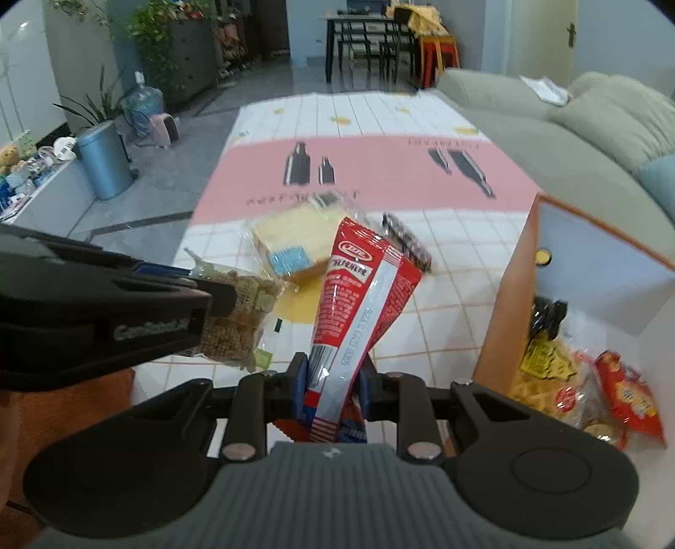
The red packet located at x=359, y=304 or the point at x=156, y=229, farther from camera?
the point at x=156, y=229
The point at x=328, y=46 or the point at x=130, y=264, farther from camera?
the point at x=328, y=46
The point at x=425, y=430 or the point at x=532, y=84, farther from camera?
the point at x=532, y=84
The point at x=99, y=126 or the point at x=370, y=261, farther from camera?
the point at x=99, y=126
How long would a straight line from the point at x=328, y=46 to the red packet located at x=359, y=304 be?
346.9 cm
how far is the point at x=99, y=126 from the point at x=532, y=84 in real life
204.8 cm
